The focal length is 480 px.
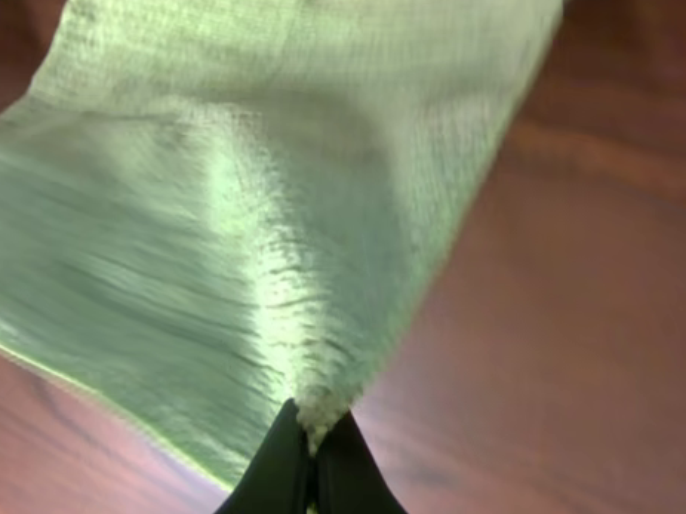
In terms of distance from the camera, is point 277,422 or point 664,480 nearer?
point 277,422

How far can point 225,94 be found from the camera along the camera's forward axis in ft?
0.890

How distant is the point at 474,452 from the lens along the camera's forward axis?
27.2cm

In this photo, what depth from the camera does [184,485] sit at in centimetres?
31.2

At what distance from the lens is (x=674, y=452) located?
252mm

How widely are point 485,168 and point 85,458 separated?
32.7 cm

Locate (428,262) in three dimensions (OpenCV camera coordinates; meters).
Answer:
(0.047, 0.003, 0.268)

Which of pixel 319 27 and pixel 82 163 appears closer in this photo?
pixel 319 27

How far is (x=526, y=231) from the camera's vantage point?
25.7cm

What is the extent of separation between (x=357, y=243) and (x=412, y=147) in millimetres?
60

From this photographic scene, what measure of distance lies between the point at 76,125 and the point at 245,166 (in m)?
0.123

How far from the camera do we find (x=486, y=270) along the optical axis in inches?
10.32

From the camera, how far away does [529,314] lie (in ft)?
0.853

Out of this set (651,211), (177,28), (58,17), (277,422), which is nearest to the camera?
(277,422)

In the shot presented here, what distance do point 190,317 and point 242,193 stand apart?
3.15 inches

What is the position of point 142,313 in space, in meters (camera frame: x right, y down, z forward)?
(-0.121, 0.034, 0.282)

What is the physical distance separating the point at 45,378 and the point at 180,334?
131 mm

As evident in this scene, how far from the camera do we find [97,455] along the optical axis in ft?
1.065

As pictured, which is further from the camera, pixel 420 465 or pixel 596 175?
pixel 420 465

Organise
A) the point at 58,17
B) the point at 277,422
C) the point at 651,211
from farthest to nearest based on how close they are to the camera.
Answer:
the point at 58,17, the point at 651,211, the point at 277,422

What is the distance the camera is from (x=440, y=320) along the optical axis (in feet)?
0.884

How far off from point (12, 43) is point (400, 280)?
30.4cm

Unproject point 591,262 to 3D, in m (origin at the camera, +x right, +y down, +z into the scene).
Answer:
(0.126, 0.003, 0.252)
